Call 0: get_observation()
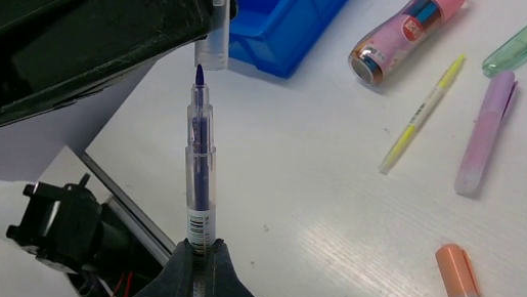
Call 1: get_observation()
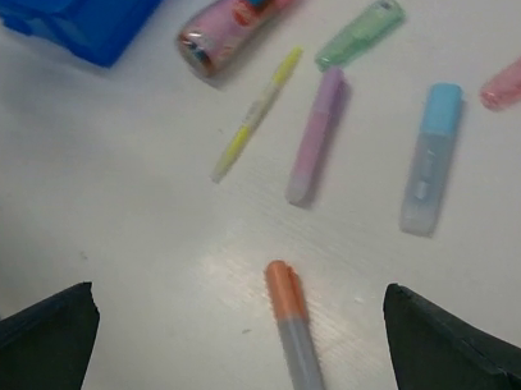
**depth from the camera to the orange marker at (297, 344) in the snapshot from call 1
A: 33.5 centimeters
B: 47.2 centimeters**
A

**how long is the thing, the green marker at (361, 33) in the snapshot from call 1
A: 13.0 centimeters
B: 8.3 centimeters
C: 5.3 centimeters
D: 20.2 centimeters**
B

